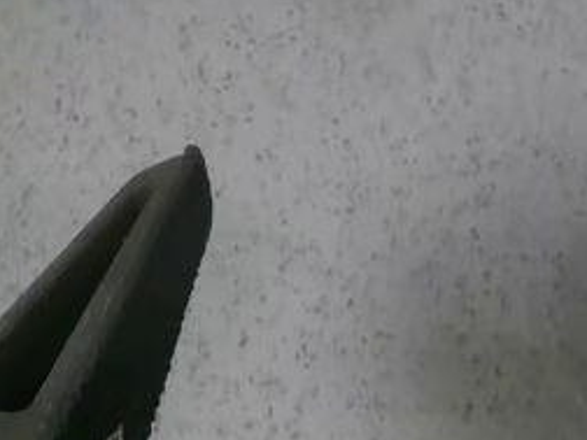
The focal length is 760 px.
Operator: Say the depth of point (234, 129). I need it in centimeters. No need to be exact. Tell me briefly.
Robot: The z-distance from the camera to point (234, 129) is 37 centimeters.
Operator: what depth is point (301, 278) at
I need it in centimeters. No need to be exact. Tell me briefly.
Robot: In this image, the depth of point (301, 278) is roughly 33 centimeters.
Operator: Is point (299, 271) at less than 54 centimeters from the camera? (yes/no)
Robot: yes
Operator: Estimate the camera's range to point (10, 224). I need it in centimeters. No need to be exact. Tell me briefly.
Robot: Point (10, 224) is at a depth of 37 centimeters.
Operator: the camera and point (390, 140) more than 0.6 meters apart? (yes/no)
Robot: no
